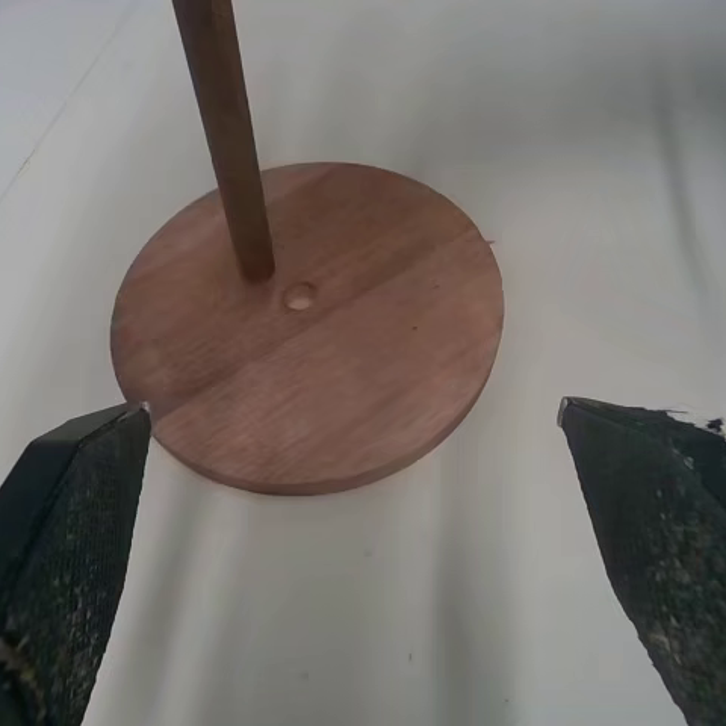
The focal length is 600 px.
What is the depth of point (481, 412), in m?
0.20
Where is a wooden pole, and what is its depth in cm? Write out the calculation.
Pixel: (229, 136)
Endpoints: (207, 143), (251, 132)
Apparent size = √((251 - 207)² + (143 - 132)²) = 45 px
Physical size ≈ 1.3 cm
Depth = focal length × physical size / apparent size = 600 × 1.3 / 45 = 17.3 cm
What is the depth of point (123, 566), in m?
0.09
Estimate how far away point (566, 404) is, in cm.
10.2
